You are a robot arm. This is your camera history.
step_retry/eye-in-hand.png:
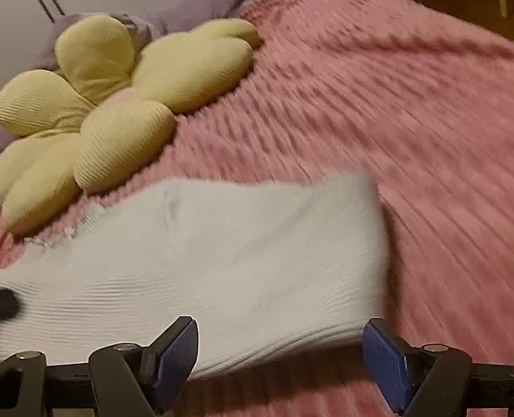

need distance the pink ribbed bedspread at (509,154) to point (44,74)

Approximately 81.0 cm.

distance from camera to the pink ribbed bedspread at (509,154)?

Estimated at 24.1 cm.

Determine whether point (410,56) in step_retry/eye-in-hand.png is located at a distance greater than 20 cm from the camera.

Yes.

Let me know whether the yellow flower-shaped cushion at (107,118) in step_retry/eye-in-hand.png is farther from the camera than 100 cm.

No.

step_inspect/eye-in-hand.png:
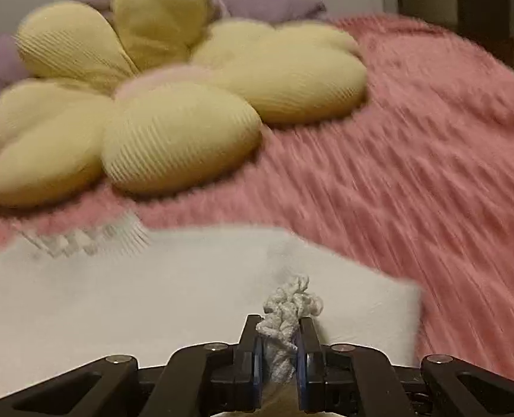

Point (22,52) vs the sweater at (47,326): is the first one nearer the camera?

No.

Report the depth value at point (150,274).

Point (150,274) sits about 28.2 cm away.

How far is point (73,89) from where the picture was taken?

Roughly 56.5 cm.

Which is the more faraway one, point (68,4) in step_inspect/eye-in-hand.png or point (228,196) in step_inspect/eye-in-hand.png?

Point (68,4) in step_inspect/eye-in-hand.png sits farther back.

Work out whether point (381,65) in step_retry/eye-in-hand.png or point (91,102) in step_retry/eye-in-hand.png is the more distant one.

Point (91,102) in step_retry/eye-in-hand.png, by depth.

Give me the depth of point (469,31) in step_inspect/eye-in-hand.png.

Looks like 303.5 cm.

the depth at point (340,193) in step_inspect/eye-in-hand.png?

Roughly 31.0 cm.

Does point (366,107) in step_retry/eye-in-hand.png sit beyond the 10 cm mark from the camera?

Yes.

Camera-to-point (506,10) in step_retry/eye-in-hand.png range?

155.1 cm from the camera.

